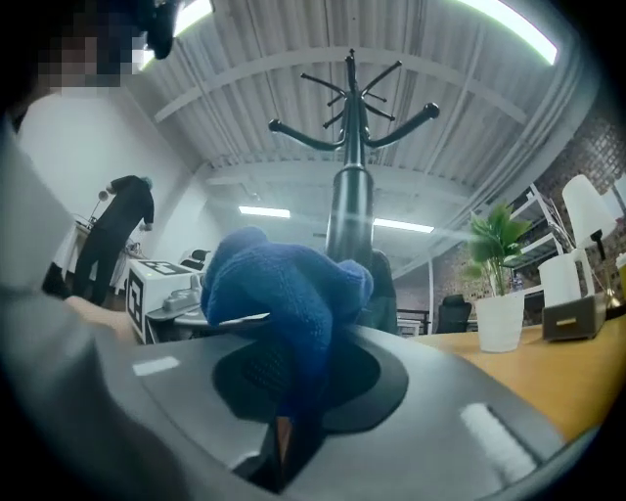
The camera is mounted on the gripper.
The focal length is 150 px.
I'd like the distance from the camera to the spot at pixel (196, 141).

6.4 feet

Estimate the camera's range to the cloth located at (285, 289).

0.2 feet

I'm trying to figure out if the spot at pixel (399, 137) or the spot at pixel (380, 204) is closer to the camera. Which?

the spot at pixel (399, 137)

